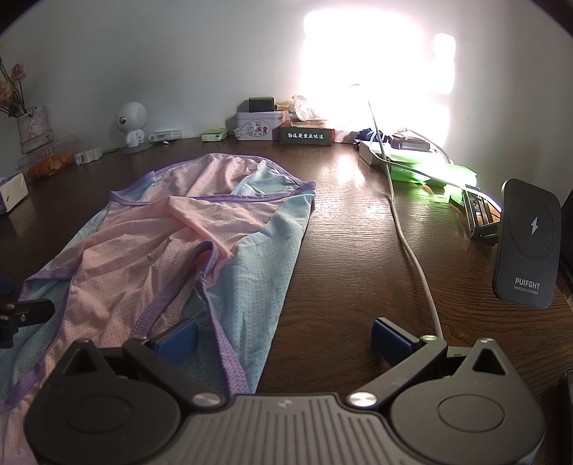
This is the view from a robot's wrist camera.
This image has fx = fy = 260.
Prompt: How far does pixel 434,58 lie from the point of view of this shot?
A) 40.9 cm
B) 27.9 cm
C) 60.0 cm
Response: A)

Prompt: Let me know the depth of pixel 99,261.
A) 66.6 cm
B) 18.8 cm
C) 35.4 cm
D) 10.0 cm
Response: B)

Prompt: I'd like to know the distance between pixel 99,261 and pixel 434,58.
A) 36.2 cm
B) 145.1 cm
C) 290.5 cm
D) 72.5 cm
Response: D)

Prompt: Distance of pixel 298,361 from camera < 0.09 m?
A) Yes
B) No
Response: B)

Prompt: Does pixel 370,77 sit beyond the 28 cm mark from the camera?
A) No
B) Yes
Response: B)

